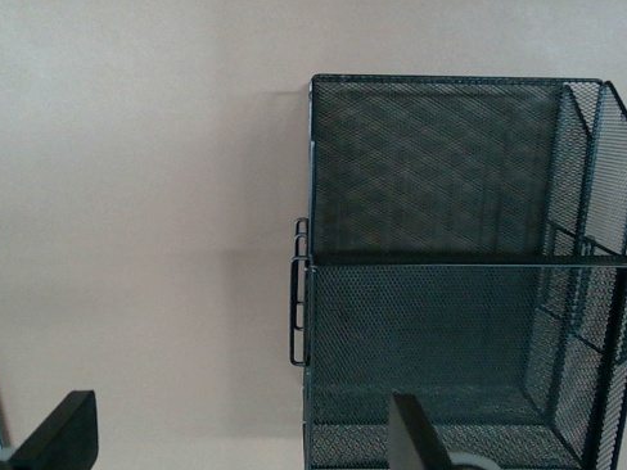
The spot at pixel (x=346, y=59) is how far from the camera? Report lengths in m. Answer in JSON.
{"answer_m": 0.46}

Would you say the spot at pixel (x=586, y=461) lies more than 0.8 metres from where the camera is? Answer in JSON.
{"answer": false}

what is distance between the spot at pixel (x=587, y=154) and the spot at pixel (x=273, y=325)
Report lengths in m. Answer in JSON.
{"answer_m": 0.33}

